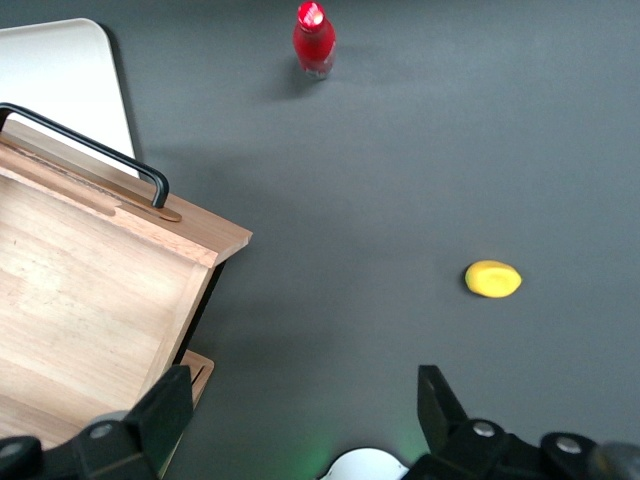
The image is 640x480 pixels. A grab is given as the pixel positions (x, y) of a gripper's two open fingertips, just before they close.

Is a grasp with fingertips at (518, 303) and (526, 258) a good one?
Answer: No

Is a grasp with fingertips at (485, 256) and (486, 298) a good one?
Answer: Yes

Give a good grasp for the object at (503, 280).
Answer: [[466, 290], [511, 263]]

